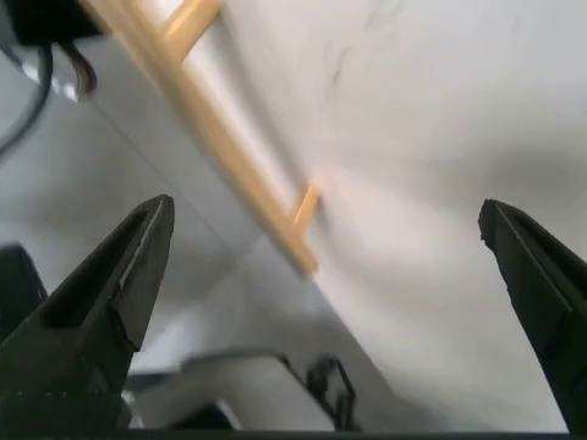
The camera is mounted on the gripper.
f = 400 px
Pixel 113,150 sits 66.6 cm from the camera.
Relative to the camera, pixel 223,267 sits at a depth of 89.8 cm.
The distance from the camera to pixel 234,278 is 90.4 cm.
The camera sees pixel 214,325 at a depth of 88.8 cm.
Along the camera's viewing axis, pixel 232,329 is 85.8 cm out.
